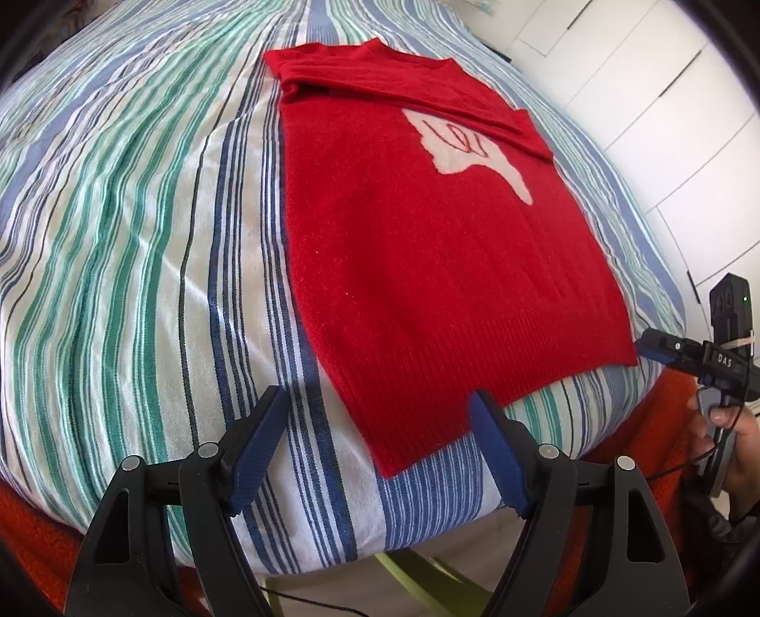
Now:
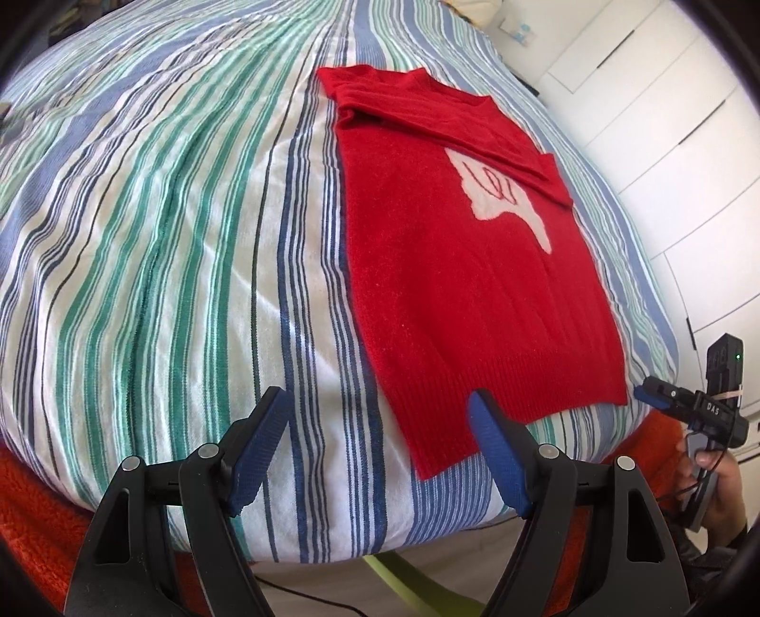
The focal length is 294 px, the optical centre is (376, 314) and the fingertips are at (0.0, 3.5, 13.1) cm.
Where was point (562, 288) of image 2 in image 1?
[549, 241]
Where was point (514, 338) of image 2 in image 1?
[494, 298]
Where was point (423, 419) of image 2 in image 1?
[379, 404]
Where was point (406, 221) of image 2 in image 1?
[354, 183]
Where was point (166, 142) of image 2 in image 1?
[108, 148]
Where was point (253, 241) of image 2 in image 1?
[188, 228]
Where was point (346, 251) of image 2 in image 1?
[285, 223]
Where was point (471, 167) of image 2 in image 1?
[432, 124]
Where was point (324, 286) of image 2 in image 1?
[260, 263]
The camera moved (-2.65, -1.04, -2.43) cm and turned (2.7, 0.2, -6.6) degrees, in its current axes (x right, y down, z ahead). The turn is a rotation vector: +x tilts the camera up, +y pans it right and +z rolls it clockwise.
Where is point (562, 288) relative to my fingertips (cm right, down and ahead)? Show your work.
In image 1: (549, 241)
Lens distortion: too large to triangulate
Depth ~ 25.0 cm
Right of the camera ~ 18.5 cm
Down from the camera ~ -2.7 cm
Offset = (right, down, depth) - fingertips = (18.5, -2.7, 25.0) - (0.0, 3.5, 13.1) = (18.5, -6.2, 11.9) cm
Between the fingers? no
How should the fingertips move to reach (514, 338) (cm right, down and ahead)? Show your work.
In image 1: (494, 298)
Lens distortion: too large to triangulate
Depth ~ 18.8 cm
Right of the camera ~ 9.6 cm
Down from the camera ~ 1.6 cm
Offset = (right, down, depth) - fingertips = (9.6, 1.6, 18.8) - (0.0, 3.5, 13.1) = (9.6, -1.9, 5.7) cm
Between the fingers? no
